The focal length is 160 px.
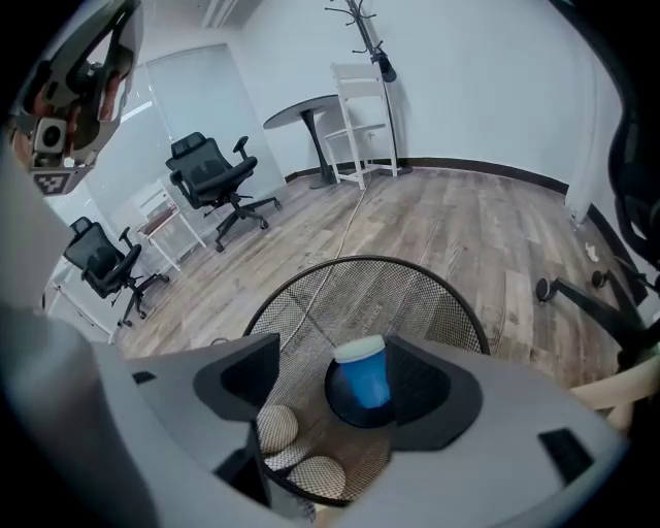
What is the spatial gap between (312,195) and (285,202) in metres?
0.287

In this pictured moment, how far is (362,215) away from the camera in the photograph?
0.785 meters

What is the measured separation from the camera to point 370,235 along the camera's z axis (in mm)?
642

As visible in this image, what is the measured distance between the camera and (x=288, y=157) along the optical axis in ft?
6.470

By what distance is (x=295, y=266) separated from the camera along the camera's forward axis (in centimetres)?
63.9

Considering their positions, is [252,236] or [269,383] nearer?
[269,383]

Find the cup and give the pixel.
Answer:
(362, 375)

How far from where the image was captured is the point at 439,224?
22.19 inches

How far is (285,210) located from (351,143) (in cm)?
68.8

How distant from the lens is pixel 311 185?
148.2 centimetres

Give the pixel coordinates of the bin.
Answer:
(411, 273)

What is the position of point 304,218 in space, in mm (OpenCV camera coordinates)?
(-161, -284, 963)

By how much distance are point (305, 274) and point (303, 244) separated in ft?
1.827

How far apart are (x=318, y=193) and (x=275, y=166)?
48.45 inches

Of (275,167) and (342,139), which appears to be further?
(275,167)

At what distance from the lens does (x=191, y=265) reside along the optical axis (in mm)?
1071

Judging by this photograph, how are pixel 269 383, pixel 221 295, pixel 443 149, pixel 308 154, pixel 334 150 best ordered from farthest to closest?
pixel 308 154
pixel 334 150
pixel 443 149
pixel 221 295
pixel 269 383

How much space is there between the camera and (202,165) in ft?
3.331

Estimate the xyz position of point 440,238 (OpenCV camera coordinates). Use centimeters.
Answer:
(41.6, -9.0, 51.1)

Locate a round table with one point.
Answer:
[310,113]
